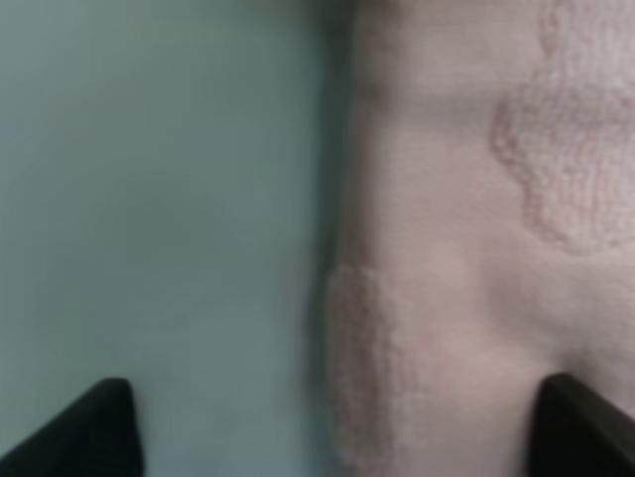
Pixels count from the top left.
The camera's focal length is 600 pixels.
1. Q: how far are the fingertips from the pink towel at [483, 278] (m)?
Approximately 0.040 m
